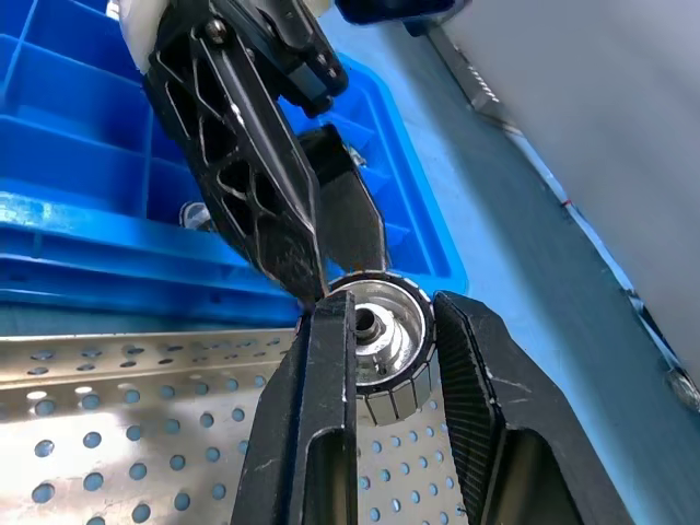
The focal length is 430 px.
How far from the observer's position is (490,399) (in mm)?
64

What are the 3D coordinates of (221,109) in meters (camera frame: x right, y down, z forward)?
(-0.030, -0.038, 0.104)

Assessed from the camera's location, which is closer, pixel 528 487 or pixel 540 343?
pixel 528 487

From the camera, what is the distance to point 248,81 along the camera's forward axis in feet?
0.337

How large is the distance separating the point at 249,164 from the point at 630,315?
611 mm

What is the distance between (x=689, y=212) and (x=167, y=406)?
0.612 meters

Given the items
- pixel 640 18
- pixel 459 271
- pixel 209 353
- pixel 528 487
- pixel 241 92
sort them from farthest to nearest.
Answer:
pixel 640 18, pixel 459 271, pixel 209 353, pixel 241 92, pixel 528 487

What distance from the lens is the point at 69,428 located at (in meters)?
0.154

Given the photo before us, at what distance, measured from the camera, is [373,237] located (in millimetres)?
153

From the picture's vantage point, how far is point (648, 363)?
0.499m

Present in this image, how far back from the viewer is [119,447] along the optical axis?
15.9cm

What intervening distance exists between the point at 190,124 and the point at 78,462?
0.126 meters

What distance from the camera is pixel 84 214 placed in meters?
0.136

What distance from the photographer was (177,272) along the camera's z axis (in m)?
0.165

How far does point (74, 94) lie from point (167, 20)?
0.143m

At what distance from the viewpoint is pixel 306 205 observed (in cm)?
10.3

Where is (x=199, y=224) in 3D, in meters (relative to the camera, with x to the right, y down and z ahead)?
(-0.070, -0.020, 0.207)

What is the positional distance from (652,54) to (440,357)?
2.114 ft

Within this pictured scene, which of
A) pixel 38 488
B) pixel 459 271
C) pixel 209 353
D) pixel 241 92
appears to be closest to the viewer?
pixel 241 92

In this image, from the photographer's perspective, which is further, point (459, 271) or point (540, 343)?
point (540, 343)

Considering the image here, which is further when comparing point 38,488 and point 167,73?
point 38,488

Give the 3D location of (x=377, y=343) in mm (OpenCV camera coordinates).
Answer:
(8, 18, 97)

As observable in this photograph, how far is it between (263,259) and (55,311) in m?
0.117
